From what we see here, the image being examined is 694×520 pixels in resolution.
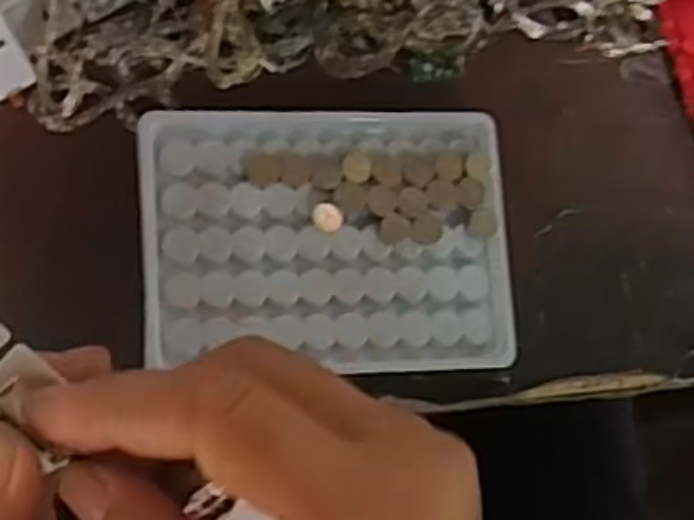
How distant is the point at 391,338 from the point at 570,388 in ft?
0.249

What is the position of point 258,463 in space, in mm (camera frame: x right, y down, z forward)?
(-17, 40, 181)

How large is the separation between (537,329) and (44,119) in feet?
0.648

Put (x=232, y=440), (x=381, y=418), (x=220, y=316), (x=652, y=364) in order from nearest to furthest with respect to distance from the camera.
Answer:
(x=232, y=440), (x=381, y=418), (x=220, y=316), (x=652, y=364)

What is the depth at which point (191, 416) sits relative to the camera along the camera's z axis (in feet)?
0.601

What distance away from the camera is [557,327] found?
360 millimetres

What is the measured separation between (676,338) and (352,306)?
0.429ft

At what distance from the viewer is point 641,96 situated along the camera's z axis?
1.268 ft

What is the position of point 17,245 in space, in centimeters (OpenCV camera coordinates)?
(-11.8, -0.5, 32.8)

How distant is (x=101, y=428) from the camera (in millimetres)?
188

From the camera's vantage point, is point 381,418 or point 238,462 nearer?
point 238,462

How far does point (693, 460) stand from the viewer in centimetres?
83.1

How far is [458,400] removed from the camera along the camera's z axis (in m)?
0.348

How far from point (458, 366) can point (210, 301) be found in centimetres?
9.2

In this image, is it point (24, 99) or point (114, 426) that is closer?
point (114, 426)

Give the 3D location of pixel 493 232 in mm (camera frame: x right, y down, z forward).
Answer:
(53, -10, 344)

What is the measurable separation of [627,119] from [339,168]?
0.126 metres

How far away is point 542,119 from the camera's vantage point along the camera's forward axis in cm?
38.0

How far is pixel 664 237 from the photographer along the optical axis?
377 millimetres

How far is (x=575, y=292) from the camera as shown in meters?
0.364

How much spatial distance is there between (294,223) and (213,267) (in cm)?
3.3

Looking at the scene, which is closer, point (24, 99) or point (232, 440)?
point (232, 440)

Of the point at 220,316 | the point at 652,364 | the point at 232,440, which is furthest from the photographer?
the point at 652,364
